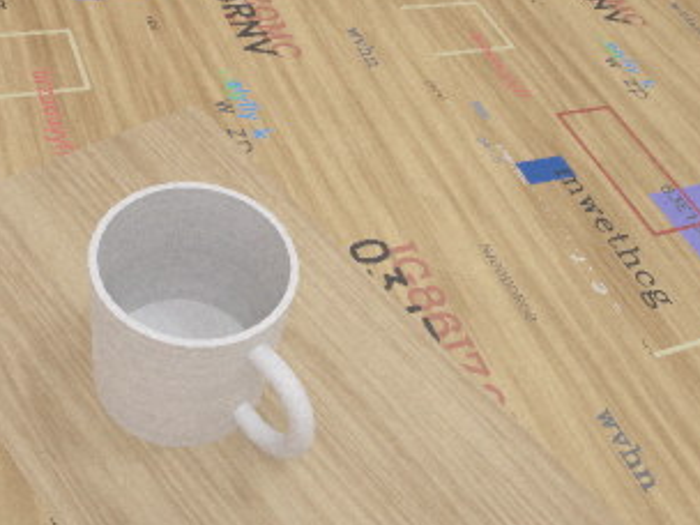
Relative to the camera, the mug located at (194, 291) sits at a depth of 364 millimeters.
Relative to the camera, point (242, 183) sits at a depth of 434 millimeters.
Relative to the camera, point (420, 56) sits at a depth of 558 millimeters.
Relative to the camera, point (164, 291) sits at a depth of 360 millimeters.
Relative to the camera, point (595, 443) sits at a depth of 385 millimeters.
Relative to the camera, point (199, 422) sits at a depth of 309 millimeters.
